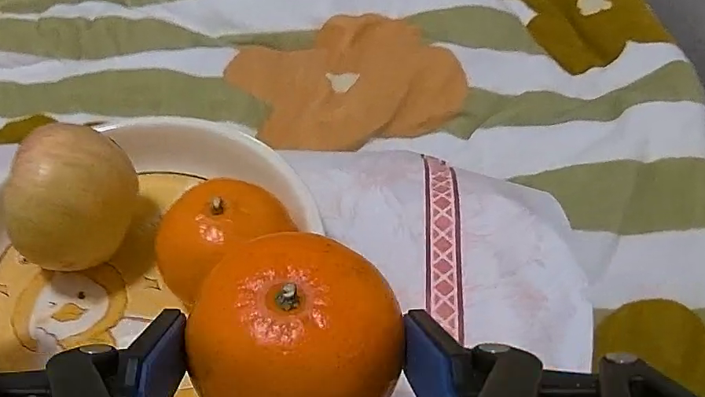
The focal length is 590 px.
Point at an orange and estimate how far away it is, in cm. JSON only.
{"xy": [296, 324], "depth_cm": 11.9}
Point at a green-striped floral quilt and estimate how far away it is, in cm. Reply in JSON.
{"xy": [436, 8], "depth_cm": 70.6}
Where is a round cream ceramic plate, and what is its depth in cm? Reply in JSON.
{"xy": [43, 314], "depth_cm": 27.3}
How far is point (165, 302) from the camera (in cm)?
27.3
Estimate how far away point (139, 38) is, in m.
0.77
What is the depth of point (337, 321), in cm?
12.0
